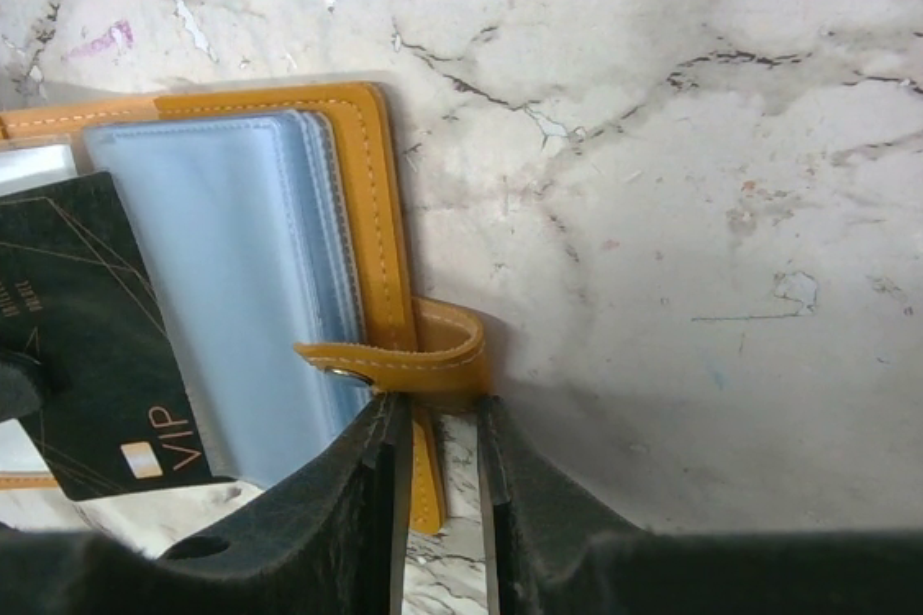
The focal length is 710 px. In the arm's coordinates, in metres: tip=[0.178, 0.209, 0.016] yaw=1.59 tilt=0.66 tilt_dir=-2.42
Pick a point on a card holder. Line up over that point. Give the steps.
Card holder: pixel (422, 353)
Going straight down, the gripper lands at: (443, 410)
Offset right in the image ≈ -0.001 m
Offset up in the image ≈ 0.016 m
Image right, in the arm's axes = (cos(yaw), sin(yaw)) = (cos(1.59), sin(1.59)) = (-0.019, 1.000)
Image up, in the arm's axes = (-sin(yaw), cos(yaw)) = (-1.000, -0.019)
Move = offset right × image right + offset up × image up = -0.001 × (-0.019, 1.000) + 0.016 × (-1.000, -0.019) = (-0.016, -0.001) m
Target = tip + move = (0.178, 0.209) + (-0.016, -0.001) = (0.162, 0.208) m
Distance to move = √((-0.016)² + (-0.001)²) = 0.016 m
Lined up before moving (within 0.02 m)? 0.016 < 0.02, so yes
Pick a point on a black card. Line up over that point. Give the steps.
Black card: pixel (27, 258)
Going straight down, the gripper lands at: (443, 410)
Offset right in the image ≈ -0.095 m
Offset up in the image ≈ 0.028 m
Image right, in the arm's axes = (cos(yaw), sin(yaw)) = (cos(1.59), sin(1.59)) = (-0.019, 1.000)
Image up, in the arm's axes = (-sin(yaw), cos(yaw)) = (-1.000, -0.019)
Move = offset right × image right + offset up × image up = -0.095 × (-0.019, 1.000) + 0.028 × (-1.000, -0.019) = (-0.026, -0.096) m
Target = tip + move = (0.178, 0.209) + (-0.026, -0.096) = (0.152, 0.113) m
Distance to move = √((-0.026)² + (-0.096)²) = 0.099 m
Lined up before moving (within 0.02 m)? 0.099 ≥ 0.02, so no
